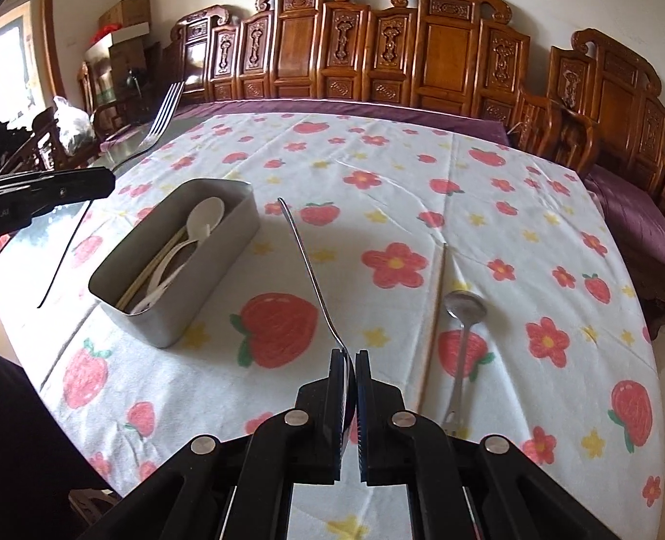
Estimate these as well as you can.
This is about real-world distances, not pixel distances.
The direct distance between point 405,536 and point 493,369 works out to 155 mm.
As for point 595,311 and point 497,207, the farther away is point 497,207.
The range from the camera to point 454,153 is 516 mm.
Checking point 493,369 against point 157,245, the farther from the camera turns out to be point 157,245.
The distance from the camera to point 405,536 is 135 mm.
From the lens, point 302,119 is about 668 mm away.
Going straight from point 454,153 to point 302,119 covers 372 mm.
